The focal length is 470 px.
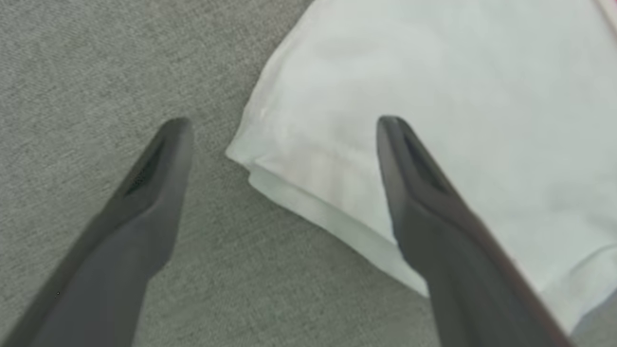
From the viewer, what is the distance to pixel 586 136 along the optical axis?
143 mm

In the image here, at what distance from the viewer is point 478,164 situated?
143 mm

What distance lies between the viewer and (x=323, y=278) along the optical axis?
0.151 metres

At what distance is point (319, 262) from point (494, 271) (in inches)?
3.24

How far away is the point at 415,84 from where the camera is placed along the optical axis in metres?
0.138

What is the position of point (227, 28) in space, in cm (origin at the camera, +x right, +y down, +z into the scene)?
(-2.4, -4.3, 13.3)

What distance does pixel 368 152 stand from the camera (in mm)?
141

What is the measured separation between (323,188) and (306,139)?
16 mm

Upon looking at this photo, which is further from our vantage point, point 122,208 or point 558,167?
point 558,167

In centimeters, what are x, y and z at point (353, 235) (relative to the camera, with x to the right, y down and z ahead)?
(1.3, 1.8, 14.8)

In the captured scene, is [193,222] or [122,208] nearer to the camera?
[122,208]

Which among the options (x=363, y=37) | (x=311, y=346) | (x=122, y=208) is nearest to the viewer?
(x=122, y=208)

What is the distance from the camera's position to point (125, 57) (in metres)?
0.134

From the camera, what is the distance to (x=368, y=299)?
153mm

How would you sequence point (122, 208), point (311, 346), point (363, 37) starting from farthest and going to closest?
point (311, 346)
point (363, 37)
point (122, 208)

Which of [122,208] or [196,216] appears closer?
[122,208]

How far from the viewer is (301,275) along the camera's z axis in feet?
0.493

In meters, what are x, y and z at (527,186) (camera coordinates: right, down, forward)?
(0.065, 0.003, 0.145)

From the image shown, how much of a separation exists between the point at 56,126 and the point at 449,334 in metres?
0.124

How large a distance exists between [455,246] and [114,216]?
5.5 cm

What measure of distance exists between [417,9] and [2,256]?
152 millimetres

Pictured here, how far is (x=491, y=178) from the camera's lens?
5.68 inches
